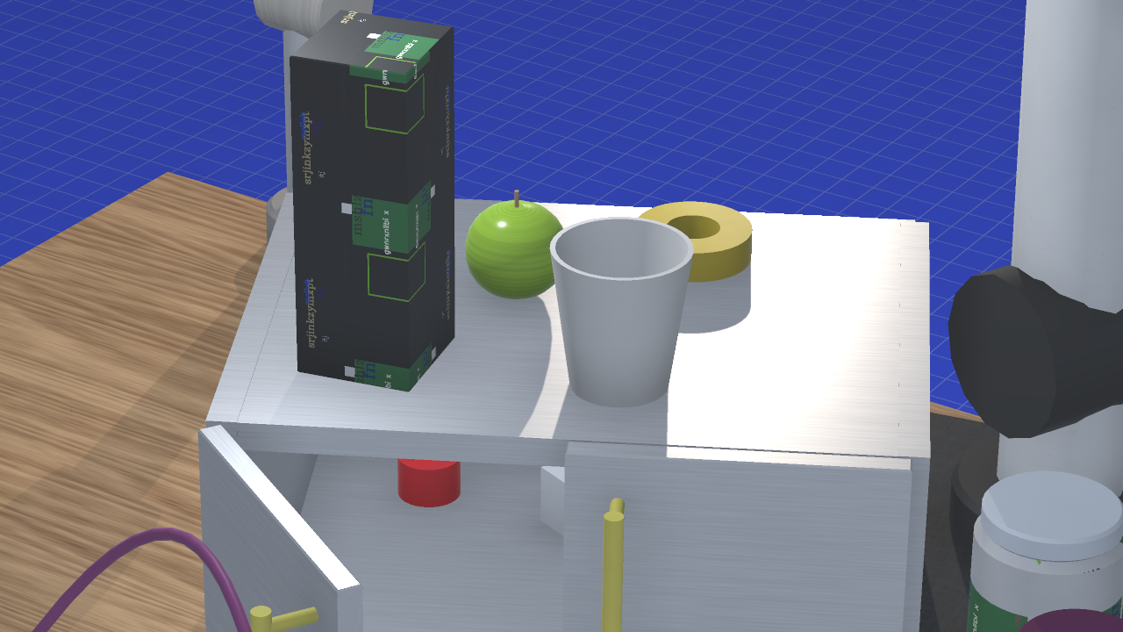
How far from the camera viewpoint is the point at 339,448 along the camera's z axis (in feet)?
6.646

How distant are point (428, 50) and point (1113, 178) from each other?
1.431 ft

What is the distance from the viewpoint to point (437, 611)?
86.30 inches

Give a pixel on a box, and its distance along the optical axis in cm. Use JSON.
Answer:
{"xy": [374, 198], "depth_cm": 200.8}

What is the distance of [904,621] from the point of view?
80.50 inches

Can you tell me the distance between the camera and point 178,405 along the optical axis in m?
2.448

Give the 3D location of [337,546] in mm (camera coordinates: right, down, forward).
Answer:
(-136, 140, 2257)

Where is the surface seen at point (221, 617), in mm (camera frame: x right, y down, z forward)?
(-187, 166, 2046)

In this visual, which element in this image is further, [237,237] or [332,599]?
[237,237]

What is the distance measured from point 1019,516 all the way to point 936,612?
13.6 centimetres

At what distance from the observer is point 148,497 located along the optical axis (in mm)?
2342

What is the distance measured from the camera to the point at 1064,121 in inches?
84.94

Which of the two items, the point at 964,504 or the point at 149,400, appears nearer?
the point at 964,504

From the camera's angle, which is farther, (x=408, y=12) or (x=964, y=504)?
(x=408, y=12)

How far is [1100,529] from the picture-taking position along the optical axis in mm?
2102

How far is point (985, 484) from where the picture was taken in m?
2.296

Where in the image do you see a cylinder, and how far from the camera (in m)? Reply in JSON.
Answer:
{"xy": [428, 482], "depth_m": 2.292}

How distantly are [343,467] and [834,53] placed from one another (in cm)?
291.7

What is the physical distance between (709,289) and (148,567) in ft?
1.280
